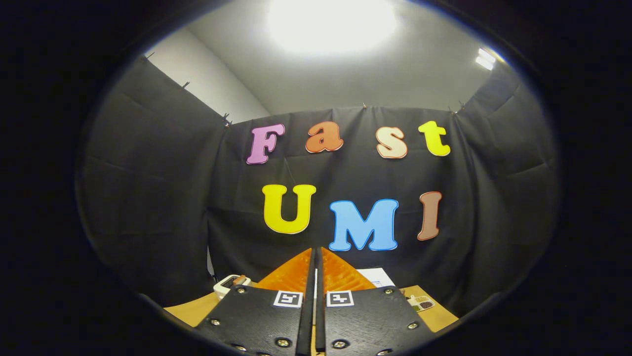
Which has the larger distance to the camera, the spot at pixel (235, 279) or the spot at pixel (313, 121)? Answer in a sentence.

The spot at pixel (313, 121) sits farther back.

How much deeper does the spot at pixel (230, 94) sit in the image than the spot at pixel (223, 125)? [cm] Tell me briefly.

Looks like 42.3 centimeters.

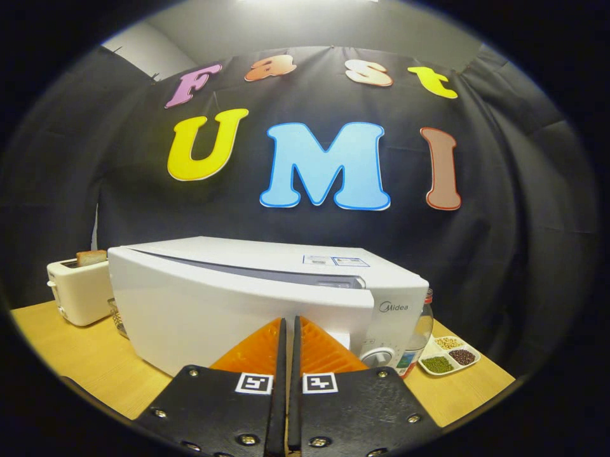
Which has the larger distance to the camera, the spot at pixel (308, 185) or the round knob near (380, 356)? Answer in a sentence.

The spot at pixel (308, 185) sits farther back.

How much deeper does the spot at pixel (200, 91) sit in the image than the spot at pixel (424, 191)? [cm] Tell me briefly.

Looks like 10.2 centimeters.

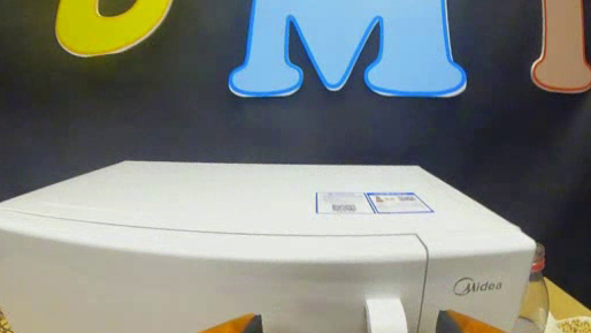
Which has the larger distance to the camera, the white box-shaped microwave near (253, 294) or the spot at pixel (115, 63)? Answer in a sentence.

The spot at pixel (115, 63) sits farther back.

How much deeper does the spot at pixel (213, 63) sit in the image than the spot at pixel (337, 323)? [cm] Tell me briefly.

Looks like 36.3 centimeters.

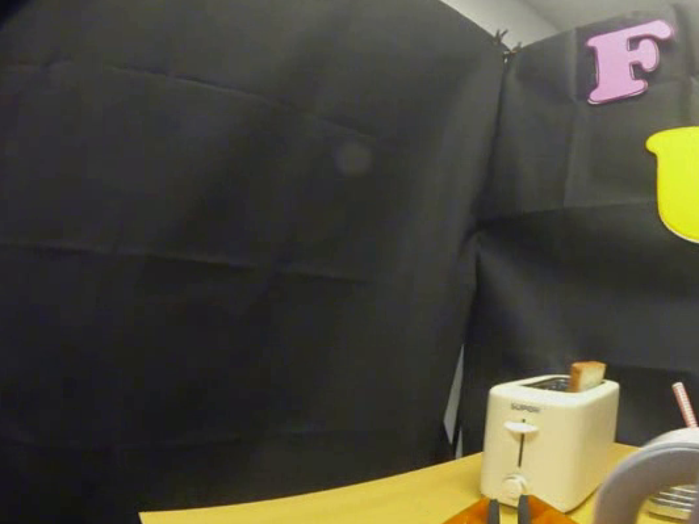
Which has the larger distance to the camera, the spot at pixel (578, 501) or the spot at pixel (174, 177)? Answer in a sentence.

The spot at pixel (174, 177) sits farther back.

